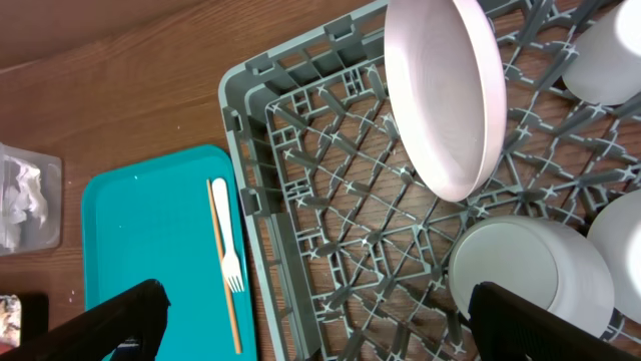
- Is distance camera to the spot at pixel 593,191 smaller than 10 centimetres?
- no
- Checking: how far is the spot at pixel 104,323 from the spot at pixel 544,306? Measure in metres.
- around 0.268 metres
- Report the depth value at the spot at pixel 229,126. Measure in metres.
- around 0.357 metres
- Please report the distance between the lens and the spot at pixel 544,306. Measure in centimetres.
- around 22.9 centimetres
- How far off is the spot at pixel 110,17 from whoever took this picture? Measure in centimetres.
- around 54.4 centimetres
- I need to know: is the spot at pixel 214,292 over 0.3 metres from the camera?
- yes
